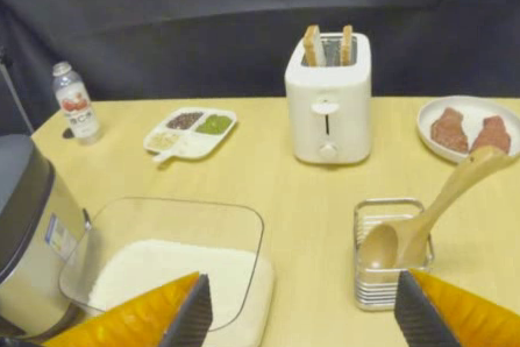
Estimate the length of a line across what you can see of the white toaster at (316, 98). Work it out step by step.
Actual size ≈ 12.0 cm
Opposite edges: (287, 98), (370, 98)
Apparent size = 370 − 287 = 83 px
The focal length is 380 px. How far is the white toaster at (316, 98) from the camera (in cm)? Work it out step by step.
Depth = focal length × actual size / apparent size = 380 × 12.0 / 83 = 54.9 cm
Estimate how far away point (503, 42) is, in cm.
76.7
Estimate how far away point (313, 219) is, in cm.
50.1
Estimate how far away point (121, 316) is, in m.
0.10
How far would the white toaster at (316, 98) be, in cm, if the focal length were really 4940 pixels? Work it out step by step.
Depth = focal length × actual size / apparent size = 4940 × 12.0 / 83 = 714.2 cm
